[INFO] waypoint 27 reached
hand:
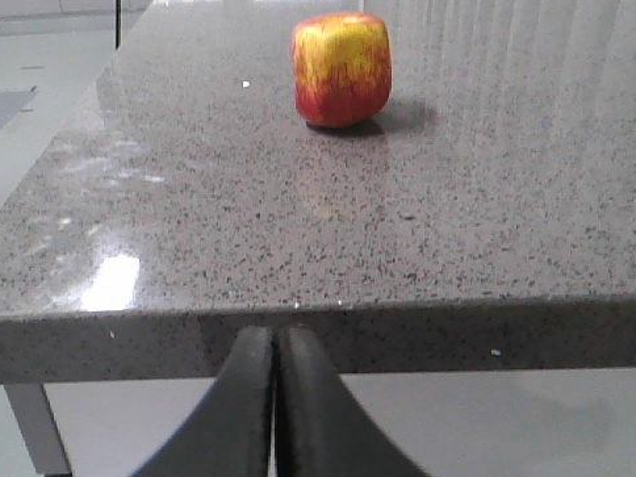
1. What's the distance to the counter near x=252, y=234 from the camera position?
I'd say 32 cm.
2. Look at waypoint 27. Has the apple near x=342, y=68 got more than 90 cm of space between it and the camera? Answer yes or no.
No
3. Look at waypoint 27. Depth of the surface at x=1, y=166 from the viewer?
The surface at x=1, y=166 sits about 231 cm away.
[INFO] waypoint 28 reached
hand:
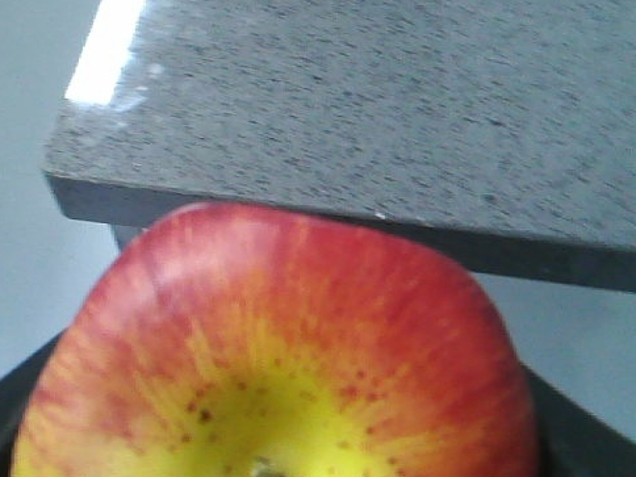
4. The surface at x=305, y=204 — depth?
Approximately 30 cm.
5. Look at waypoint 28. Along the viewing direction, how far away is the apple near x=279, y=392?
It's roughly 8 cm from the lens.
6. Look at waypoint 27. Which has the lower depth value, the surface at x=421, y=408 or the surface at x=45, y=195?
The surface at x=421, y=408 is closest.
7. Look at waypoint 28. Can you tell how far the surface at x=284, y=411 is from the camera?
About 8 cm from the camera.
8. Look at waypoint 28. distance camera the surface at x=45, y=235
That's 124 cm.
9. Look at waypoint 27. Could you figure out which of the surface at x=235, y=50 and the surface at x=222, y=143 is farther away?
The surface at x=235, y=50 is further away.
